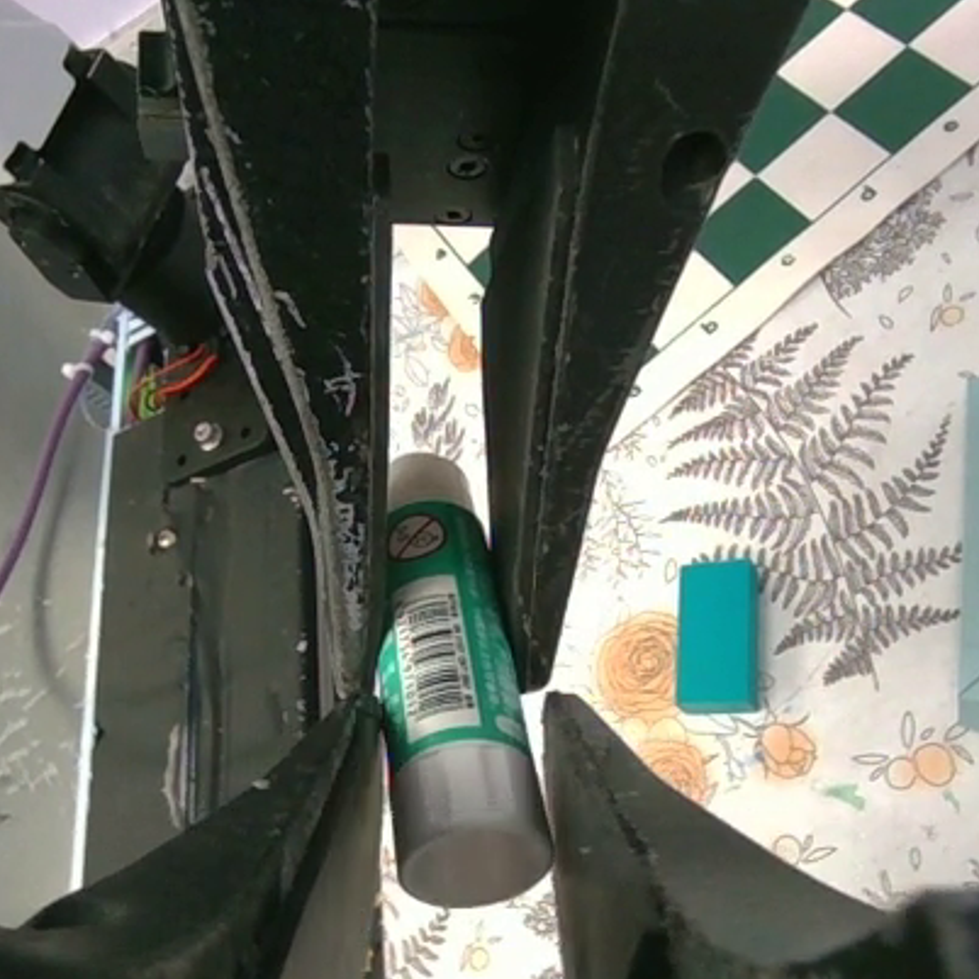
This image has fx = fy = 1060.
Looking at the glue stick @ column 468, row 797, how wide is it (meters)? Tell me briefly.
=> Maybe 0.018 meters.
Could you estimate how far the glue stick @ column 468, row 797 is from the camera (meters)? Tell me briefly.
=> About 0.126 meters.
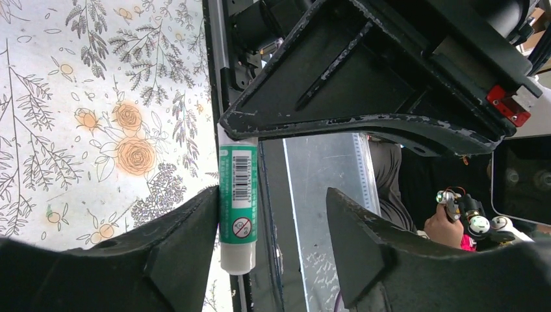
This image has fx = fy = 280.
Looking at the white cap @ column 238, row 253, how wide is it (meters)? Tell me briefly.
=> Maybe 0.017 meters.
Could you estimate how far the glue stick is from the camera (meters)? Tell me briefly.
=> About 0.134 meters.
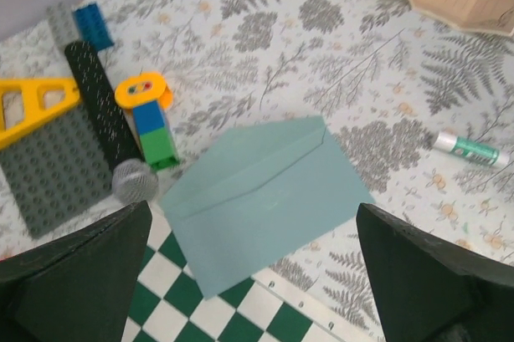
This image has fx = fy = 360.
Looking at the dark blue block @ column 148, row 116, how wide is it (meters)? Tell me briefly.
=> Maybe 0.034 meters.
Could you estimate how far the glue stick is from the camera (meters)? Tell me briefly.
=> About 0.403 meters.
